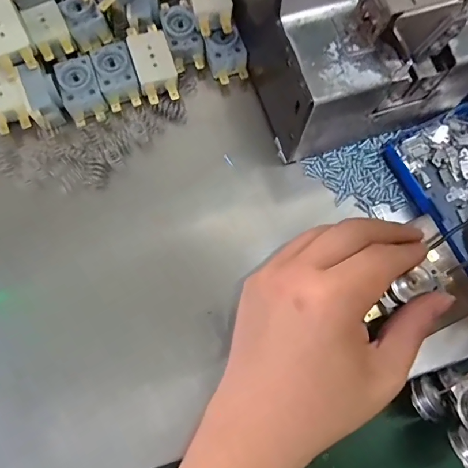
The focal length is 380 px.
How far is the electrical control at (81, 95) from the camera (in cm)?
27.1
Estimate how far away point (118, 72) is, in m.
0.269
